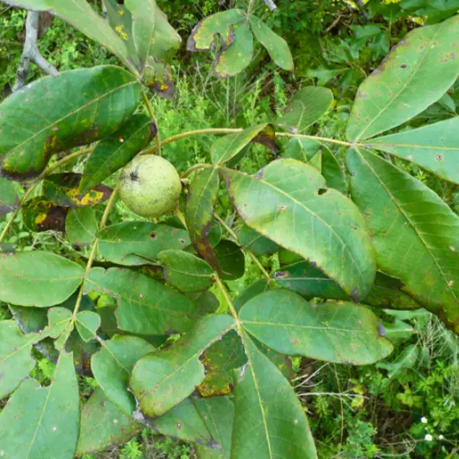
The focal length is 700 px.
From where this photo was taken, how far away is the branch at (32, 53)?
about 21.2 inches
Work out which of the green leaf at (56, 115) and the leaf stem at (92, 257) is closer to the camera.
the green leaf
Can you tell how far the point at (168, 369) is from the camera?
about 16.7 inches
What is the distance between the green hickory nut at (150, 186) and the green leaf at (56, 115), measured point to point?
about 3.7 inches
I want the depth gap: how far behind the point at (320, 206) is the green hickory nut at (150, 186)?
about 3.0 inches
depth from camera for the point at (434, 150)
about 17.4 inches
